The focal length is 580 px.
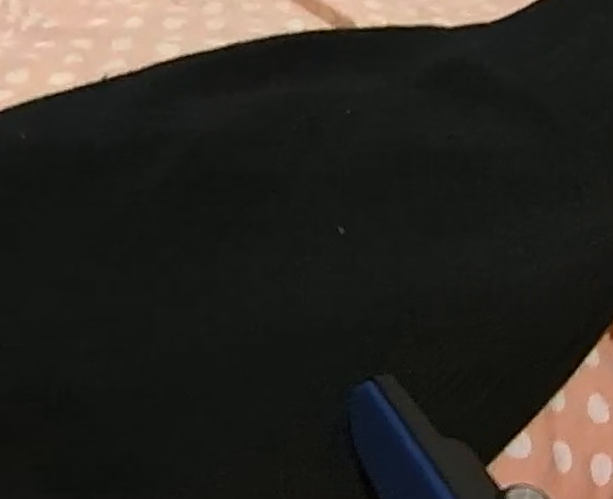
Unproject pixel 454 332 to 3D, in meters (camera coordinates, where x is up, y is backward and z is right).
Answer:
(-0.022, -0.149, 0.040)

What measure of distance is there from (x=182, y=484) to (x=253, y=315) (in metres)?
0.044

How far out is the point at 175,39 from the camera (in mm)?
251

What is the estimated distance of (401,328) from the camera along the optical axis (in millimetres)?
145

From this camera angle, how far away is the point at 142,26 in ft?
0.858

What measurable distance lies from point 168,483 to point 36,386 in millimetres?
34

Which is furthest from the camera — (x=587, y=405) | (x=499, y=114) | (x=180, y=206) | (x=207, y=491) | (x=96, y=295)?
(x=499, y=114)

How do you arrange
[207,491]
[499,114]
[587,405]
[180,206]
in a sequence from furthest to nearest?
[499,114]
[587,405]
[180,206]
[207,491]

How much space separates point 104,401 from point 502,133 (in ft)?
0.572

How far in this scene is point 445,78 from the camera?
0.226m

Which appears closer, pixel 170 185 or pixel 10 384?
pixel 10 384

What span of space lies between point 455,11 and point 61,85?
245 mm

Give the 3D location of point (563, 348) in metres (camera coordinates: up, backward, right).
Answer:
(-0.030, -0.167, 0.082)

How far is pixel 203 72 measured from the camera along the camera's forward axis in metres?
0.189

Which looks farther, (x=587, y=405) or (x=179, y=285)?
(x=587, y=405)

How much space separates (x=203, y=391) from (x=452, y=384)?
0.063 metres

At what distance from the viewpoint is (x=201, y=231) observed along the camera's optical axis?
147 mm

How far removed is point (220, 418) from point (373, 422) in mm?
31

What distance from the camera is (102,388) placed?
0.112 m

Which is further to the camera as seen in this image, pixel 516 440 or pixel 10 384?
pixel 516 440

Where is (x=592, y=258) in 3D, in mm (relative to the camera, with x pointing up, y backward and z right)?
(-4, -187, 103)

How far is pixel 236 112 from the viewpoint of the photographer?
0.178 m

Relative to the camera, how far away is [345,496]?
0.114m
